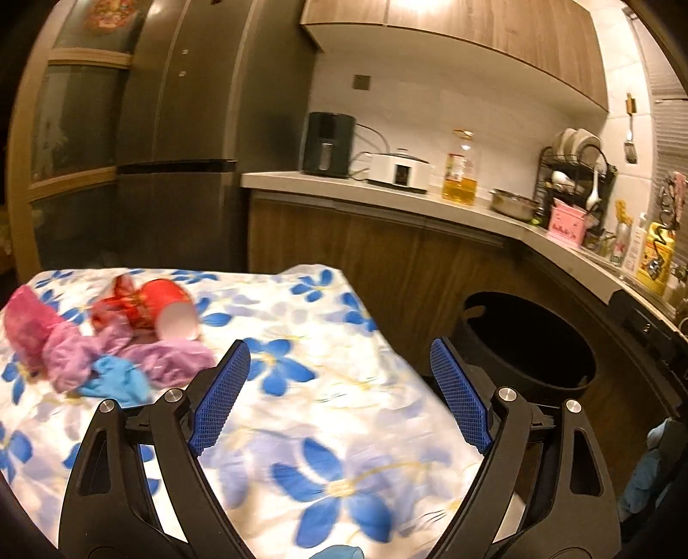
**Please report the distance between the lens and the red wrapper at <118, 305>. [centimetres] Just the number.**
20.6

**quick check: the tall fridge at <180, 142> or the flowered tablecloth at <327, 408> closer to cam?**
flowered tablecloth

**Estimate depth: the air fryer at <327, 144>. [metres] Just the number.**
1.019

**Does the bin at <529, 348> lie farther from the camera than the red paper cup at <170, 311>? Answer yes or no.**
yes

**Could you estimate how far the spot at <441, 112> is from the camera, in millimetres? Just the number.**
1095

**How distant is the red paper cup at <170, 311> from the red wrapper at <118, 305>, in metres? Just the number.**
0.071

